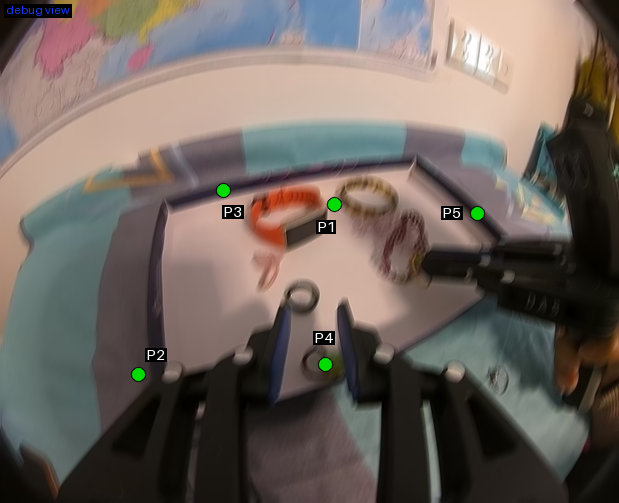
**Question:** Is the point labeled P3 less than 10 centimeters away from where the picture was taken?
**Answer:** no

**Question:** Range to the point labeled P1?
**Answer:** 23.3 centimeters, roughly.

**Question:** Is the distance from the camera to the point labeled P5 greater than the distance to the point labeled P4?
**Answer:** yes

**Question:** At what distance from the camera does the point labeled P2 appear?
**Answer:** I'd say 11.0 centimeters.

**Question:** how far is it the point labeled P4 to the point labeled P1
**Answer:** 15.6 centimeters or so.

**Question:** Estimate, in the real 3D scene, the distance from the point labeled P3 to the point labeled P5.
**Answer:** Around 25.9 centimeters.

